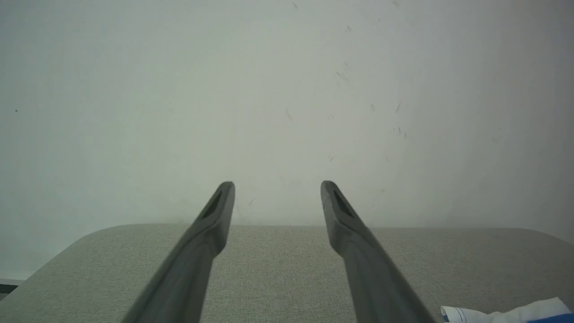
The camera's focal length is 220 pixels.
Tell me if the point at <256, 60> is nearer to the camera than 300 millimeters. no
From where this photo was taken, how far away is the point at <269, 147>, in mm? About 545 millimeters from the camera.
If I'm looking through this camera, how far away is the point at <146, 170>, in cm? That's 54.6 centimeters.
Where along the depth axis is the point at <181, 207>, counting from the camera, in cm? It's roughly 57.9 centimeters from the lens.
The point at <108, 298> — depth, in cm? Depth: 27.1 centimeters.
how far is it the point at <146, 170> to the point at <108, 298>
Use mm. They're about 332 millimeters apart.
